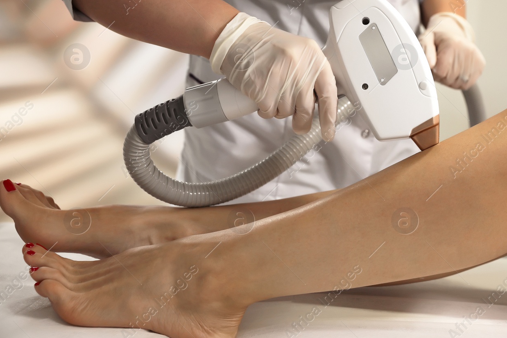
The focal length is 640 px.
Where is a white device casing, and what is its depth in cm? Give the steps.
Position in the image: (351, 75)
Opposite edges: (184, 97), (428, 67)
Span in the image = √((428 − 184)² + (97 − 67)²) = 246 px
Physical span ≈ 23.9 cm
Depth = focal length × physical span ÷ span in the image = 640 × 23.9 ÷ 246 = 62.2 cm
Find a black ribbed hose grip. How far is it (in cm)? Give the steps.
Position in the image: (162, 120)
Opposite edges: (136, 132), (184, 109)
Span in the image = √((184 − 136)² + (132 − 109)²) = 53 px
Physical span ≈ 5.6 cm
Depth = focal length × physical span ÷ span in the image = 640 × 5.6 ÷ 53 = 67.6 cm
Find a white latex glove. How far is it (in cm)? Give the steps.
Position in the image: (278, 72)
Opposite edges: (223, 30), (336, 117)
Span in the image = √((336 − 223)² + (117 − 30)²) = 143 px
Physical span ≈ 14.5 cm
Depth = focal length × physical span ÷ span in the image = 640 × 14.5 ÷ 143 = 64.9 cm
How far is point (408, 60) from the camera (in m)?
0.61
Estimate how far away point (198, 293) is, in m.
0.64
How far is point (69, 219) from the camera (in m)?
0.76
